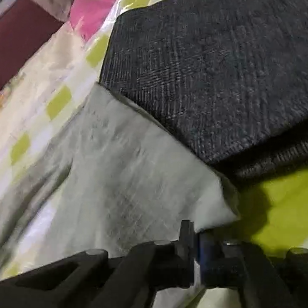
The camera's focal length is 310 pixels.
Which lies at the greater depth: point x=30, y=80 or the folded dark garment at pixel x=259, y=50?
point x=30, y=80
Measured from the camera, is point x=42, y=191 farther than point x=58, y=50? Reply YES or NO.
NO
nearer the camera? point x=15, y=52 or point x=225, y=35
point x=225, y=35
